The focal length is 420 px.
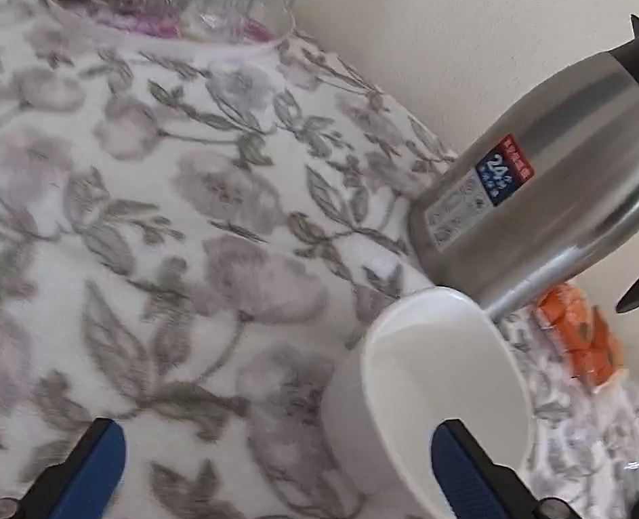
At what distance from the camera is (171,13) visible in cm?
31.4

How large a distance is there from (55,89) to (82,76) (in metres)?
0.03

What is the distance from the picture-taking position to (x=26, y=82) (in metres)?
0.23

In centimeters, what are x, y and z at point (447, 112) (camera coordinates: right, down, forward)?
(15.2, -17.5, 45.5)

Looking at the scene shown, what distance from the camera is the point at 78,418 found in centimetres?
14.8

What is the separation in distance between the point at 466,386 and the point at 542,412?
0.13 meters

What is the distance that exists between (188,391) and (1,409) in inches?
3.51

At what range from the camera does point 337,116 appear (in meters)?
0.37

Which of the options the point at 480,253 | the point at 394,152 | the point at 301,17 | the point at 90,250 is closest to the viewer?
the point at 90,250

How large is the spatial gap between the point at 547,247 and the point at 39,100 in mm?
356

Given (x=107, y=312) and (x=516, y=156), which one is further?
(x=516, y=156)

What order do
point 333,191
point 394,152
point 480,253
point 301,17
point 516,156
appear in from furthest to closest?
point 301,17 > point 394,152 > point 333,191 > point 480,253 > point 516,156

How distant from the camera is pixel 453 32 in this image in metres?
0.40

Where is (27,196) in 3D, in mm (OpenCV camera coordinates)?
(-156, -40, 185)

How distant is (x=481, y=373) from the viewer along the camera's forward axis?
0.22m

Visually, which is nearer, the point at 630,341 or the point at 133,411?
the point at 133,411

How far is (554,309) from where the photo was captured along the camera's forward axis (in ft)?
1.09

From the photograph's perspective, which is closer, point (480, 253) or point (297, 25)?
point (480, 253)

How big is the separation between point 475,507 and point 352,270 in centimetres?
19.5

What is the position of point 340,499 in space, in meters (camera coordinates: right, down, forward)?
(0.013, 0.121, 0.187)

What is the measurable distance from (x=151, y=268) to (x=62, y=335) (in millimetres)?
57

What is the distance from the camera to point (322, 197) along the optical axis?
296 millimetres

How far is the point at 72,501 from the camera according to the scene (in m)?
0.07
